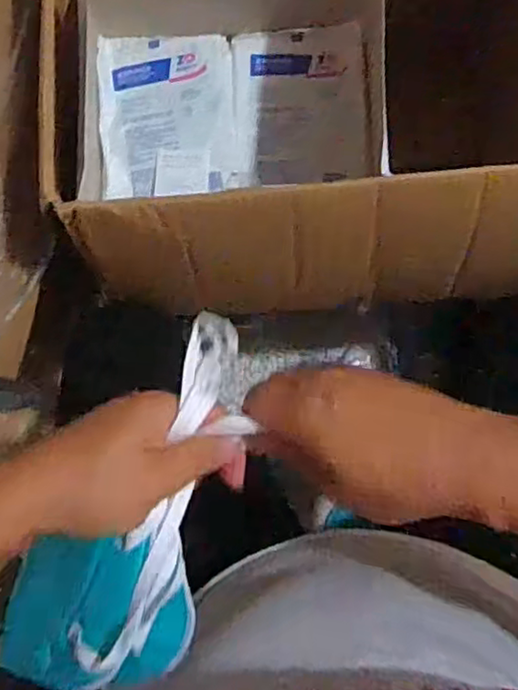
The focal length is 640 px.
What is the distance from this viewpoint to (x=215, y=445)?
345 mm

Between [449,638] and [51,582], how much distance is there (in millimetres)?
203

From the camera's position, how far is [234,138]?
0.594m

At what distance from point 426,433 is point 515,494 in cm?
4.2

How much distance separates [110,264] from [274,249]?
5.69 inches

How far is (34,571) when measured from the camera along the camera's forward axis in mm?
367

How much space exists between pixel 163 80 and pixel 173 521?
0.428 metres

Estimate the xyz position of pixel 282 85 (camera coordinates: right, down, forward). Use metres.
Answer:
(0.024, -0.263, 0.595)

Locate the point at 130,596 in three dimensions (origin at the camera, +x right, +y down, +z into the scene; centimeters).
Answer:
(-6.1, 10.9, 32.8)

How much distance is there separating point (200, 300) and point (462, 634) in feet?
1.031

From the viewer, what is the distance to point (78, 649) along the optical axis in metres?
0.332

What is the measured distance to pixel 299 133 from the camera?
0.597 m

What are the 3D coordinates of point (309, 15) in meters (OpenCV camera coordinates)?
(0.050, -0.331, 0.579)

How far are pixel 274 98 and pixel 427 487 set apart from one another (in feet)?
1.406

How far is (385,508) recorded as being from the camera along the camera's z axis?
0.306 metres

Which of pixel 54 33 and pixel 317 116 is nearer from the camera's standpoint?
pixel 54 33

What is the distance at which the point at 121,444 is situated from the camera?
32.0cm

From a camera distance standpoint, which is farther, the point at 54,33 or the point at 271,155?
the point at 271,155

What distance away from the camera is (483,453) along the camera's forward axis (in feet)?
0.966

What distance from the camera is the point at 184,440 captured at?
1.096 ft
